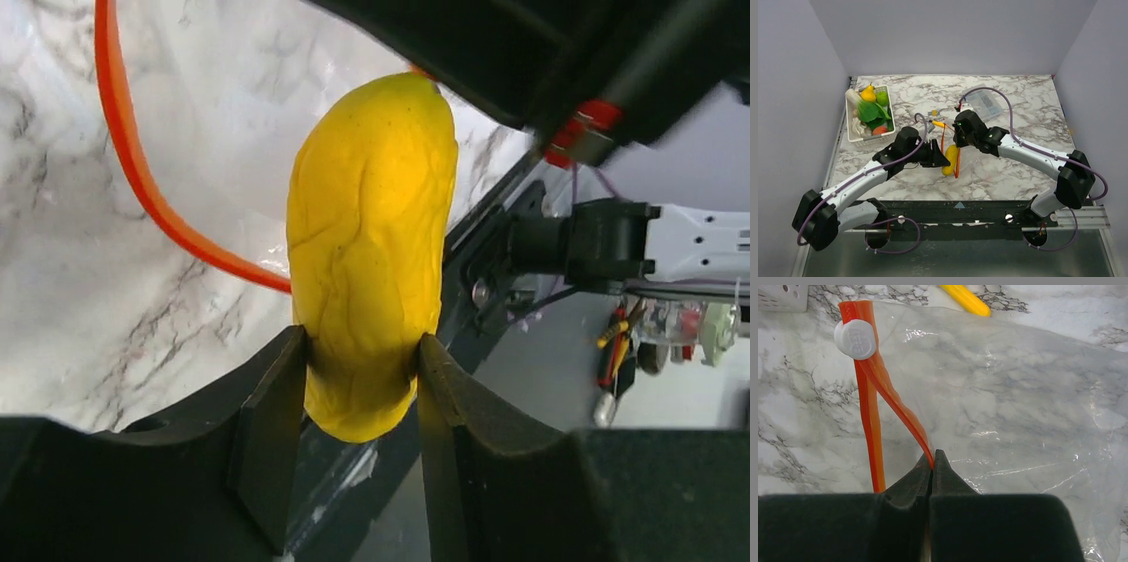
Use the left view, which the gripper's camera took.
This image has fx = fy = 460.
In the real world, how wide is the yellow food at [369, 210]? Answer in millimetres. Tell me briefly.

Around 44 millimeters, I'd say.

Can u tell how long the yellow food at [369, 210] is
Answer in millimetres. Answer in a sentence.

It's about 111 millimeters long.

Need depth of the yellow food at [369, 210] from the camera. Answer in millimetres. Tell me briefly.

Close to 115 millimeters.

